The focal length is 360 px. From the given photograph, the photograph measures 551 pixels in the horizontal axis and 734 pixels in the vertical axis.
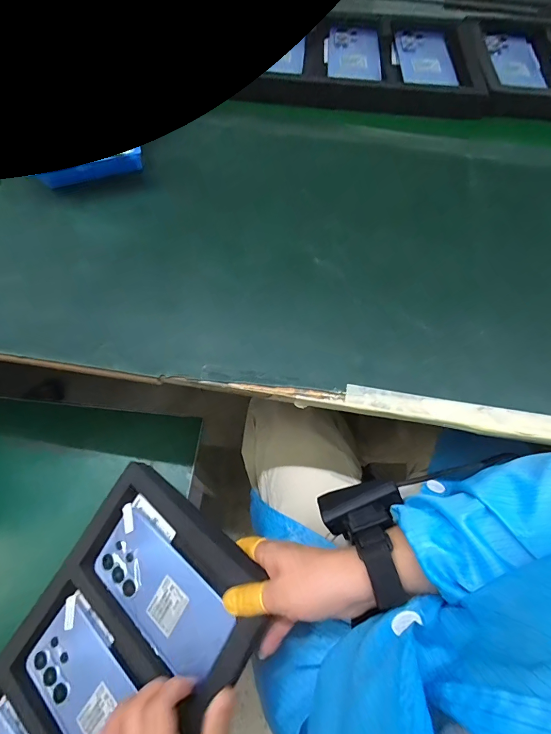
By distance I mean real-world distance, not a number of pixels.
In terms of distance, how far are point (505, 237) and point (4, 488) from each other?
71.8cm

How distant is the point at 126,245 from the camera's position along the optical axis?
15.05 inches

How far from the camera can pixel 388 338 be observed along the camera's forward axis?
35.8cm

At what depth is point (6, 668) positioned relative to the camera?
36.9 centimetres

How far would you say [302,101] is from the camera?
0.501 m

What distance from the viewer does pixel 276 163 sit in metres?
0.437

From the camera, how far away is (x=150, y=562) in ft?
1.216

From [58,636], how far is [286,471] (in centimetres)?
29.7

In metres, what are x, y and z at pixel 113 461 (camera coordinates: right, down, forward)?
(-0.235, 0.137, 0.523)

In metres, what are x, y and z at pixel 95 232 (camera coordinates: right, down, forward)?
(-0.195, -0.145, 0.388)

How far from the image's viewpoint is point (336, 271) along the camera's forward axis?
384 mm

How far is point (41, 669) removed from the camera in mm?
369

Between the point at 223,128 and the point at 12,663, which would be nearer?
the point at 12,663

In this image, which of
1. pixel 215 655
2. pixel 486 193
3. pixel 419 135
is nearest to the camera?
pixel 215 655

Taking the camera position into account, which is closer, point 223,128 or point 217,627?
point 217,627

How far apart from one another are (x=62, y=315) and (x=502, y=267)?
18.24 inches

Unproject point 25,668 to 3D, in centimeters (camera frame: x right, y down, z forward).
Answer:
(-25.7, 31.0, 37.0)

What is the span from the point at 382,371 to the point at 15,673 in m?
0.478

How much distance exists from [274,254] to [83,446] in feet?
1.295

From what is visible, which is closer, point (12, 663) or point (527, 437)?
point (527, 437)

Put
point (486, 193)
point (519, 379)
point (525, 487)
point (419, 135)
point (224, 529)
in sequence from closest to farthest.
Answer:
point (525, 487) < point (519, 379) < point (486, 193) < point (419, 135) < point (224, 529)

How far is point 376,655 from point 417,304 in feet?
0.990

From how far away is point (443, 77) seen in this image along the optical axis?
0.526m
